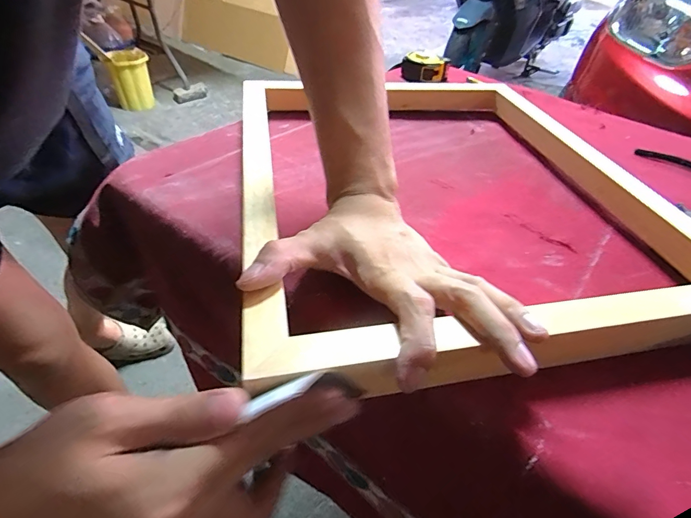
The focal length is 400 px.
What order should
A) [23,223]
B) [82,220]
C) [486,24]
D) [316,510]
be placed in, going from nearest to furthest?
[82,220] → [23,223] → [316,510] → [486,24]

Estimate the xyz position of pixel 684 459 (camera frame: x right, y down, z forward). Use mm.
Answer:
(179, 106, 201)

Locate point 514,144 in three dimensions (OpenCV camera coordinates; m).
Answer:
(0.217, -0.146, 0.500)

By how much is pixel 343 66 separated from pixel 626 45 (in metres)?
1.305

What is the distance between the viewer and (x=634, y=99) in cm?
113.0

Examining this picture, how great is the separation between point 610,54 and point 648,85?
0.186 m

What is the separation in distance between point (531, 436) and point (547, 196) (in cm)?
28.0

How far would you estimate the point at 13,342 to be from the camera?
51.7 centimetres

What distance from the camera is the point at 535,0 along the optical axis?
2173 millimetres

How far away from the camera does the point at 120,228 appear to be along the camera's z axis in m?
0.414

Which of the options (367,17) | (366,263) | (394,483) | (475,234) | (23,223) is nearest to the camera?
(366,263)

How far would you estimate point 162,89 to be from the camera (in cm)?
235.4

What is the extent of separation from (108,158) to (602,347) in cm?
57.5

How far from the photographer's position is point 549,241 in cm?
34.9

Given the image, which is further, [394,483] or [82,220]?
[82,220]

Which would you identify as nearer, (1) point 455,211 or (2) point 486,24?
(1) point 455,211

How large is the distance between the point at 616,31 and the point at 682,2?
0.180 metres

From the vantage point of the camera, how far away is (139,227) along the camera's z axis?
15.58 inches

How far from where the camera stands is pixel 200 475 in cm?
17.8

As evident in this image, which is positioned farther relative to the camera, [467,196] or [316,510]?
[316,510]

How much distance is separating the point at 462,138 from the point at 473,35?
83.94 inches

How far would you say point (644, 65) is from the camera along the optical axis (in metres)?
1.090

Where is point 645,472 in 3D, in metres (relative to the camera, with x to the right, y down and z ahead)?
(0.153, 0.109, 0.196)
